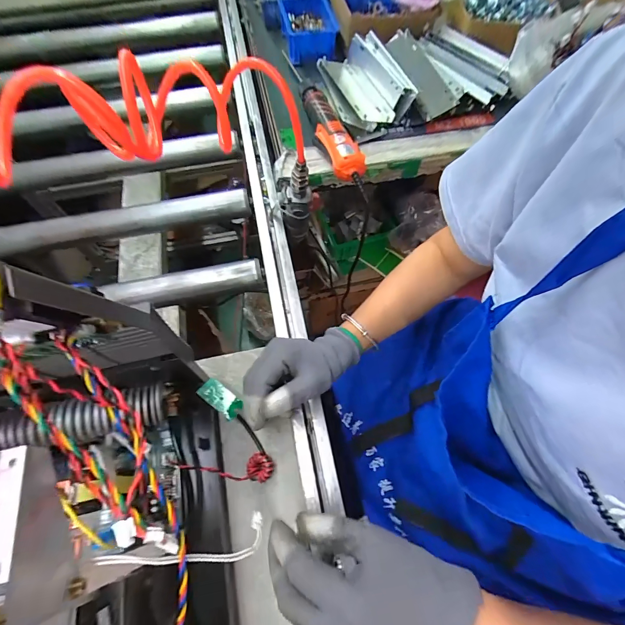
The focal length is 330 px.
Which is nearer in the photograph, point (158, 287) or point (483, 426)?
point (483, 426)

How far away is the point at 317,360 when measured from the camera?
1.183 ft

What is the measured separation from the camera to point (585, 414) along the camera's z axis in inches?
8.14

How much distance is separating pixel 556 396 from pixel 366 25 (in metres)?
0.708

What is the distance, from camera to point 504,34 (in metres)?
0.644

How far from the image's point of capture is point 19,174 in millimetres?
619

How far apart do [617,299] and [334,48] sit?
28.88 inches

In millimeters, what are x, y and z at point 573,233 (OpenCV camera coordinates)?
(158, -48, 203)

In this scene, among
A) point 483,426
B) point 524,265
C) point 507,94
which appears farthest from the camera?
point 507,94

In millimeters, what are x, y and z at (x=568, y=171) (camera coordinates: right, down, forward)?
(153, -84, 199)

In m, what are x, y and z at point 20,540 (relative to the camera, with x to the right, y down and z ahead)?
(-0.168, 0.131, 0.193)

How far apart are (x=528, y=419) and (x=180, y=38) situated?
1.192 m

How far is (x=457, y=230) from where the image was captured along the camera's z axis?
0.354m

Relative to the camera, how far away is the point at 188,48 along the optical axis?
0.740 meters

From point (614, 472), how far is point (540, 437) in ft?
0.202

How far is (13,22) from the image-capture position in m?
0.889

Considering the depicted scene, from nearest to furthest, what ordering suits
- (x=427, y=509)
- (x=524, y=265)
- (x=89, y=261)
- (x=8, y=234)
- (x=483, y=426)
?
(x=524, y=265) → (x=483, y=426) → (x=427, y=509) → (x=8, y=234) → (x=89, y=261)

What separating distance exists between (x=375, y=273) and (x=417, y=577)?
745mm

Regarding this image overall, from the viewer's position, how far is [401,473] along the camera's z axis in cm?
49.6

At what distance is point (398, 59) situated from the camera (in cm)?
59.4

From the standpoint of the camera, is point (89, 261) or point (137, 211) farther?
point (89, 261)

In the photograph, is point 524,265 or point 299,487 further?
point 299,487

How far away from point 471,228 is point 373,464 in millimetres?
352
